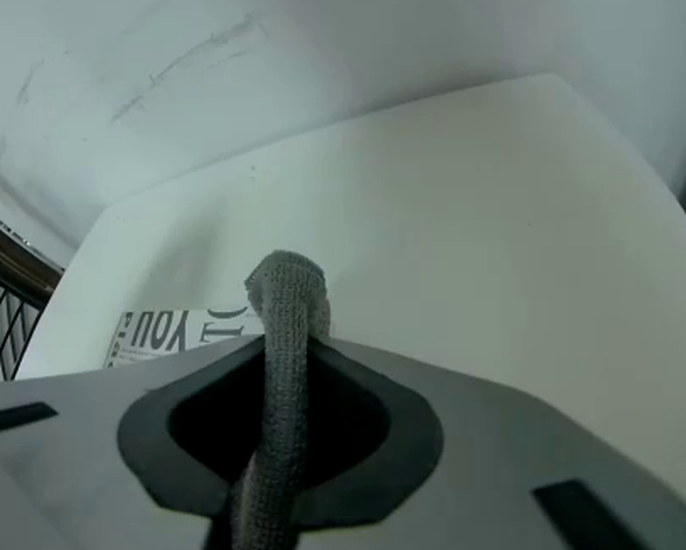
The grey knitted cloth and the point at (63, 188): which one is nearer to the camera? the grey knitted cloth
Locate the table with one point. (454, 245)
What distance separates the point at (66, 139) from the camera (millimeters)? 235 mm
